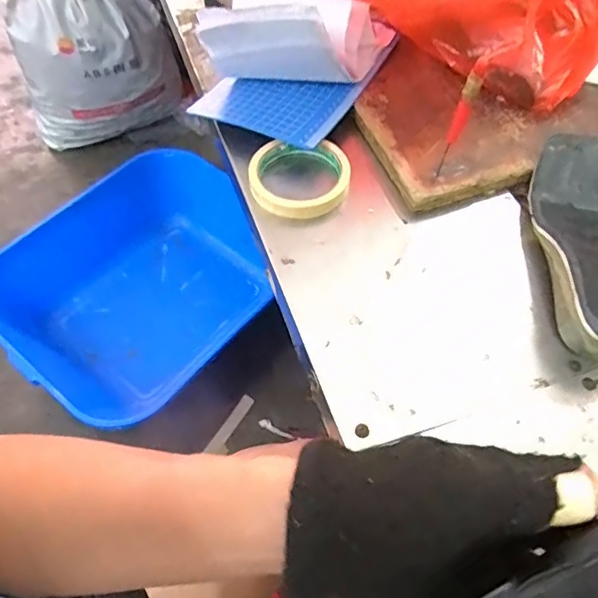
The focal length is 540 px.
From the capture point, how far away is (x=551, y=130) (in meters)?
0.515

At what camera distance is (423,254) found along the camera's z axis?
0.462m

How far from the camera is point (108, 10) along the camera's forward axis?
4.123 feet

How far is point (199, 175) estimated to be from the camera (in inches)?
55.68

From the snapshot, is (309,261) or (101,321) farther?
(101,321)

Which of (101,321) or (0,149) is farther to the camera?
(0,149)

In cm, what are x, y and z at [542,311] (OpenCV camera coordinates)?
(19.9, 1.0, 43.7)

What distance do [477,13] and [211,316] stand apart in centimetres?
93.2

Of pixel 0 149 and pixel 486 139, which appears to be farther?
pixel 0 149

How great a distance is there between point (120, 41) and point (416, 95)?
1014 mm

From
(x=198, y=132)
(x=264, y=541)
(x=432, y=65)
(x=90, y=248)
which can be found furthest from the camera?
(x=198, y=132)

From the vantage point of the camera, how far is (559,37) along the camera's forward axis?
20.68 inches

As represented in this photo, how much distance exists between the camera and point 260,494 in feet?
0.767

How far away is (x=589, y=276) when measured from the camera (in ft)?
1.326

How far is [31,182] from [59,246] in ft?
1.381

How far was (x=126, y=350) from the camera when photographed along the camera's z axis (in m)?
1.245

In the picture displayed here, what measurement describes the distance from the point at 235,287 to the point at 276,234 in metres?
0.846

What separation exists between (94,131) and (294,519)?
5.056 feet

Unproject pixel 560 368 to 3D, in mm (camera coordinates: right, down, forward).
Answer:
(200, 53, 409)

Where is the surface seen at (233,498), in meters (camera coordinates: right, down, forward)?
(-0.029, 0.087, 0.235)

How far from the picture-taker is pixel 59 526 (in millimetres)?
253

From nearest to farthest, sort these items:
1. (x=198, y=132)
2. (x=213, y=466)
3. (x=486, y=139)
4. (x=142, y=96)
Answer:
(x=213, y=466)
(x=486, y=139)
(x=142, y=96)
(x=198, y=132)

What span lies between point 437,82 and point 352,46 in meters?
0.107
